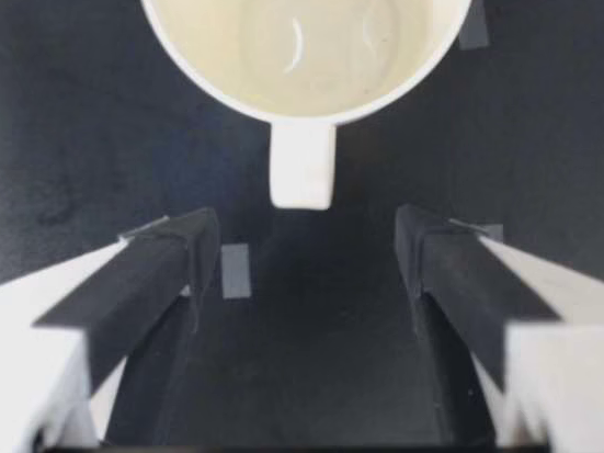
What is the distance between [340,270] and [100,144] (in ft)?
0.320

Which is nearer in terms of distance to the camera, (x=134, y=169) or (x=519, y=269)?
(x=519, y=269)

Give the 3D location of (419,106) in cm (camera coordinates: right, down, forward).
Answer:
(4.1, -4.2, 24.6)

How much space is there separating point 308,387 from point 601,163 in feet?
0.422

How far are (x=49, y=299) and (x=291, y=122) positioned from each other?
0.101 meters

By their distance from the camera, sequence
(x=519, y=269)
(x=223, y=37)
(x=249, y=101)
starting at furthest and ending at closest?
(x=223, y=37) > (x=249, y=101) > (x=519, y=269)

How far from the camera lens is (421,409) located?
248mm

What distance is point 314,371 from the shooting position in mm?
249

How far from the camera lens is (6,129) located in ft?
0.826

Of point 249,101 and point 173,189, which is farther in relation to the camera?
point 173,189

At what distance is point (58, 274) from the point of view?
8.7 cm

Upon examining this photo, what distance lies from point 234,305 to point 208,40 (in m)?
0.094

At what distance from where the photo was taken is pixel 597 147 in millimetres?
243

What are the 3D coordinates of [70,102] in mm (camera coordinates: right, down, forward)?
(-83, -45, 251)

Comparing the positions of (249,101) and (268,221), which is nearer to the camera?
(249,101)

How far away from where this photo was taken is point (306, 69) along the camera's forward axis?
245 millimetres

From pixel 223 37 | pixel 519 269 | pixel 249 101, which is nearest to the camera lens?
pixel 519 269

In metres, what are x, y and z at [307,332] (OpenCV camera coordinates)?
(0.002, 0.038, 0.249)

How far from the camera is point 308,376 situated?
9.82 inches

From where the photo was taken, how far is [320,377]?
0.818ft

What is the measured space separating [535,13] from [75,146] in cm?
16.9

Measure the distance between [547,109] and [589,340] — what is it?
0.194 metres

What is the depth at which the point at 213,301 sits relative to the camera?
250 mm
